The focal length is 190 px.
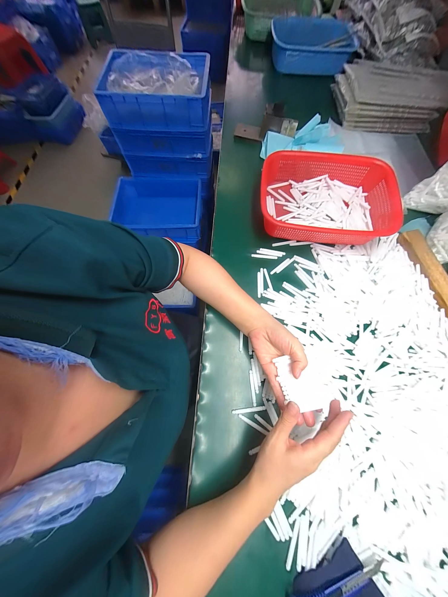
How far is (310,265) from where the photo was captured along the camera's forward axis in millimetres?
433

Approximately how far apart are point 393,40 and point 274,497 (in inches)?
46.25

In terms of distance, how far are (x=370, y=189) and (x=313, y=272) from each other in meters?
0.255

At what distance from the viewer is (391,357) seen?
0.368m

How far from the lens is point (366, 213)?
1.500 feet

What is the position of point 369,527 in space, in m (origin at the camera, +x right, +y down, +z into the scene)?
(0.213, 0.337, 0.282)

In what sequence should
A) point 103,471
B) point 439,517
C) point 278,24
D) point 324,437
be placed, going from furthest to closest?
point 278,24 → point 439,517 → point 324,437 → point 103,471

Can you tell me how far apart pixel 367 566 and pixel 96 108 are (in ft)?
7.001

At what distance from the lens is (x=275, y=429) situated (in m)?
0.253

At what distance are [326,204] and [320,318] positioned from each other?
0.897 ft

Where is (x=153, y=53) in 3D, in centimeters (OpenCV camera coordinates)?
(-27.9, -96.3, 75.4)

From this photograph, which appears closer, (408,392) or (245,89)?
(408,392)

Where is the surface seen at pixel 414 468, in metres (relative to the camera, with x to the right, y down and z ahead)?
(0.303, 0.271, 0.306)

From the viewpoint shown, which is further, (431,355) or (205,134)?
(205,134)

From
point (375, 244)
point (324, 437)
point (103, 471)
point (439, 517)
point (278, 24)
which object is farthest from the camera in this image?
point (278, 24)

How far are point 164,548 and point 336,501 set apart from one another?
249 mm

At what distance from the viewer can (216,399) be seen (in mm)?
338

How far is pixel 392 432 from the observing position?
32.1 centimetres

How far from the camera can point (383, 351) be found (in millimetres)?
371

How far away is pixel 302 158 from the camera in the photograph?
1.468 ft

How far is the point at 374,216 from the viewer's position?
482 mm

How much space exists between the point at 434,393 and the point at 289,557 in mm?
352

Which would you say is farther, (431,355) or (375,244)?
(375,244)
